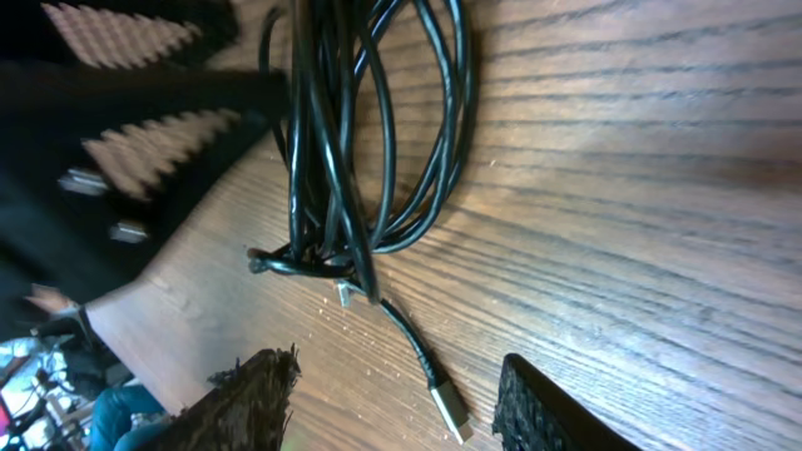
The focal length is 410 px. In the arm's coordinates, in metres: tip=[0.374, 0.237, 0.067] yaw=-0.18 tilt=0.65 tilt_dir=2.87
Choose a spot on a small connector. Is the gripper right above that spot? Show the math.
Small connector: pixel (453, 409)
Going straight down, the gripper lands at: (520, 259)
Error right in the image ≈ -0.021 m
Error up in the image ≈ -0.084 m
Image right, in the arm's axes = (cos(yaw), sin(yaw)) = (cos(-0.18), sin(-0.18)) = (0.984, -0.179)
Image up, in the arm's axes = (-sin(yaw), cos(yaw)) = (0.179, 0.984)
Move = error right × image right + error up × image up = -0.021 × (0.984, -0.179) + (-0.084) × (0.179, 0.984) = (-0.036, -0.079) m
New position = tip + move = (0.374, 0.237) + (-0.036, -0.079) = (0.338, 0.158) m
Distance to move = √((-0.036)² + (-0.079)²) = 0.087 m
Lined up (within 0.02 m)? 0.087 ≥ 0.02, so no
